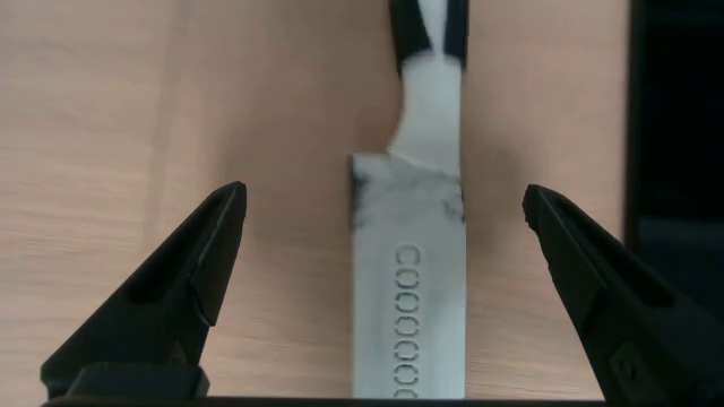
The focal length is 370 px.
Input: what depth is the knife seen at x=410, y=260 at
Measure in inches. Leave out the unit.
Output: 5.7
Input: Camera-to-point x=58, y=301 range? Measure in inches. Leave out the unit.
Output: 5.8
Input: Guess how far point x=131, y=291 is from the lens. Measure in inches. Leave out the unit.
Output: 3.1
